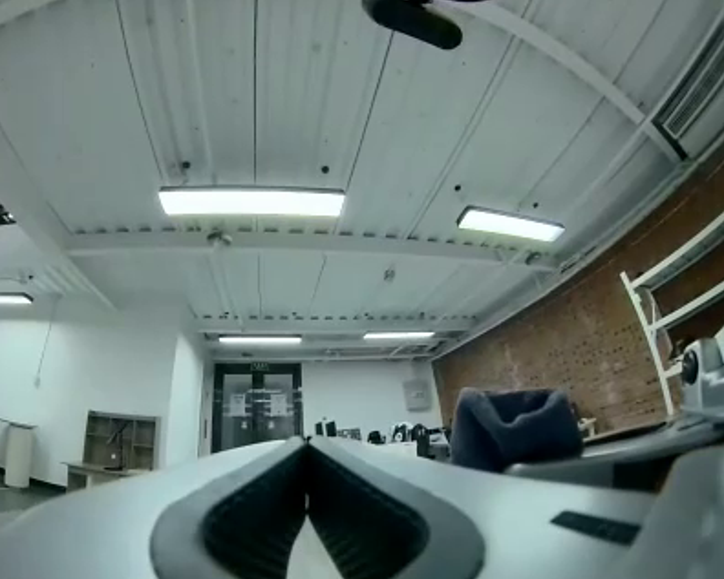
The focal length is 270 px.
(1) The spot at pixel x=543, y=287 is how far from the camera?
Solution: I'd say 3.70 m.
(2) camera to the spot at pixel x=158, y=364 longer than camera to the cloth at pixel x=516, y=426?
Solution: Yes.
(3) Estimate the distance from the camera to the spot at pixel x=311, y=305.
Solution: 3.89 m or so.
